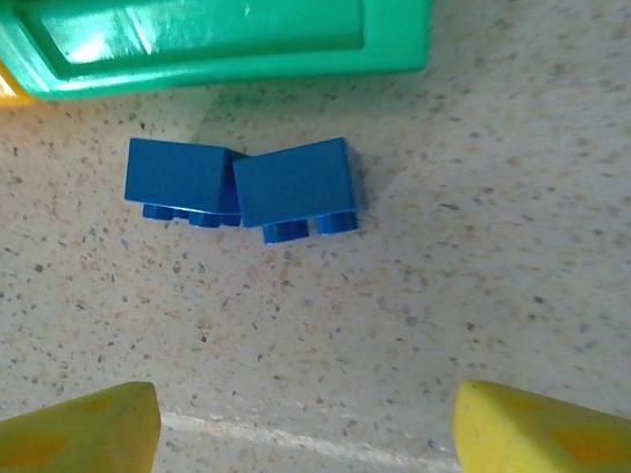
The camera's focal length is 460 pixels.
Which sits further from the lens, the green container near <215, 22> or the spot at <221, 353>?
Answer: It would be the spot at <221, 353>.
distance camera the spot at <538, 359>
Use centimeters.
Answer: The camera is 13.9cm from the spot at <538, 359>.
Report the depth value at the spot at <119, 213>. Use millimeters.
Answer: Around 169mm.
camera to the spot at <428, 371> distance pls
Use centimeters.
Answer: 14.6cm or so.
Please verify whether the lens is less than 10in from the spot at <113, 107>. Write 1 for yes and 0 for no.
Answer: 1
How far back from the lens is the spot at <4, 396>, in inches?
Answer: Estimated at 7.3in.
